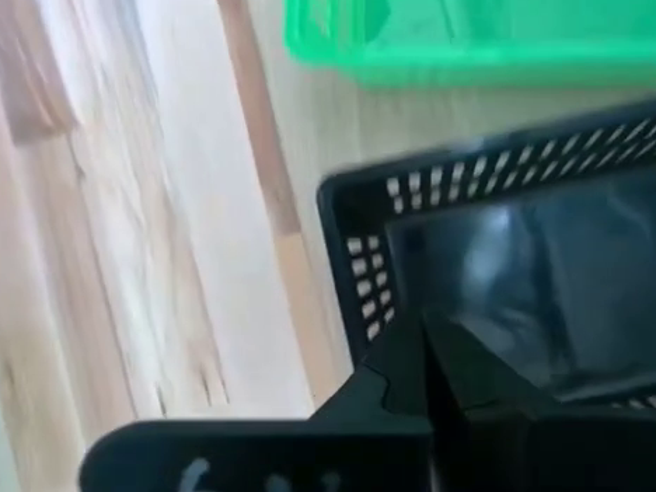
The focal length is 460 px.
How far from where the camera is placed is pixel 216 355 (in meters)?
0.25

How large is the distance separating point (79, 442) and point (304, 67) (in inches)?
9.28

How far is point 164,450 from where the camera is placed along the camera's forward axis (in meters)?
0.04

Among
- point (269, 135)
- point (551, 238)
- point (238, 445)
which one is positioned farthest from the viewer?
point (269, 135)

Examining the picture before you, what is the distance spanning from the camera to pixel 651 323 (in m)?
0.17

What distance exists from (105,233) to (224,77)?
0.349 ft

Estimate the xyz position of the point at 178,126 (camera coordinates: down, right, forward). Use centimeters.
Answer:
(-6.4, -7.9, 24.8)

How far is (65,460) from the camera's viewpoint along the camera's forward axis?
1.39 inches

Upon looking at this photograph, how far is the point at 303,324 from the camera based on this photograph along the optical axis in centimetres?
23.8

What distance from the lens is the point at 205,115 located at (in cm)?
24.5

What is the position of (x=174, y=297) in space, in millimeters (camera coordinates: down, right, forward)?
(28, -82, 251)

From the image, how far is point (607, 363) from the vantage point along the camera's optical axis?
0.18 metres

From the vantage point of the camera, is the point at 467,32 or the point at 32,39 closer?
the point at 467,32

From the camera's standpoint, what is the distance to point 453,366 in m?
0.07

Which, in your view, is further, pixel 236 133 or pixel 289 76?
pixel 236 133

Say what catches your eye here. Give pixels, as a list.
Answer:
- black mesh basket (572, 274)

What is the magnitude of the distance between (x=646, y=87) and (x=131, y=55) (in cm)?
25.0

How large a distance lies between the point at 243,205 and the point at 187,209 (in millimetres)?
31
